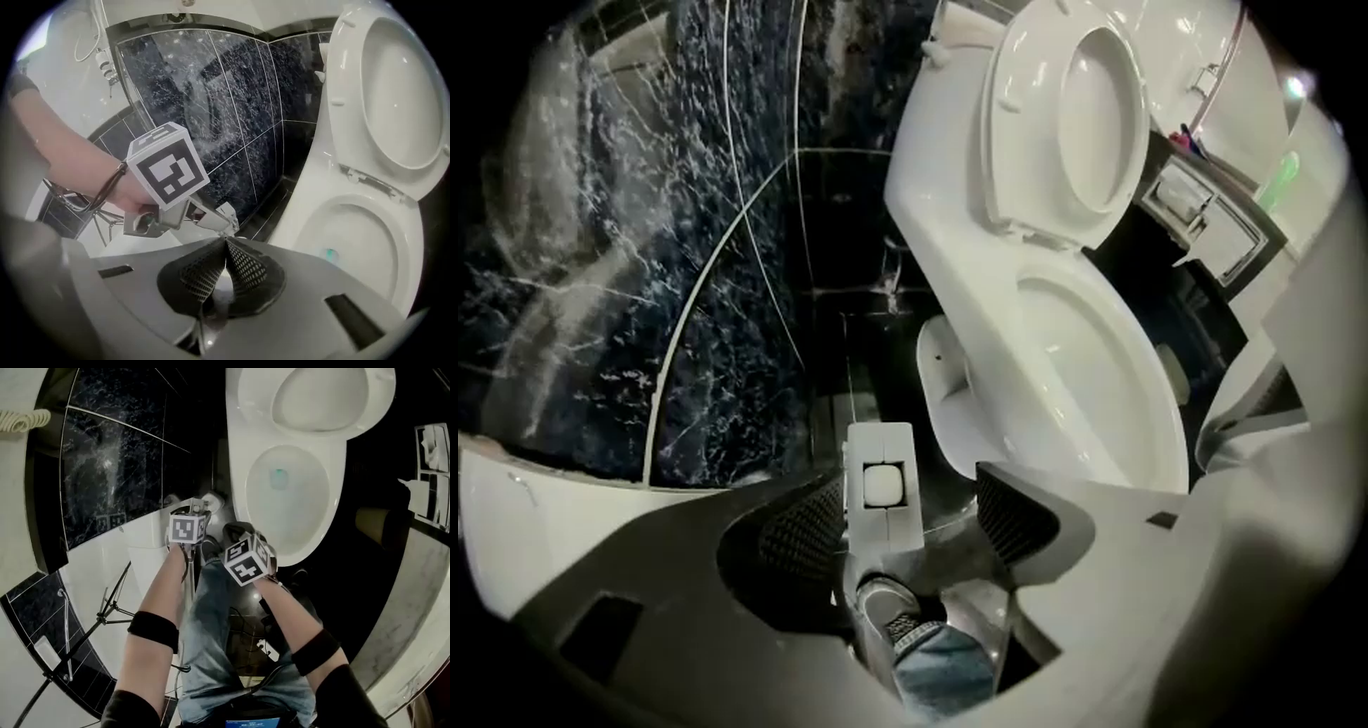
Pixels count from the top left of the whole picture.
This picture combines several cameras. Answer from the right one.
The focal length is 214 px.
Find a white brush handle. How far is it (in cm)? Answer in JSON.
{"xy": [880, 484], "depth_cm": 10.8}
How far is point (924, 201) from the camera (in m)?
0.290
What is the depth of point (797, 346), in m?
0.380
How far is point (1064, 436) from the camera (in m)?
0.142
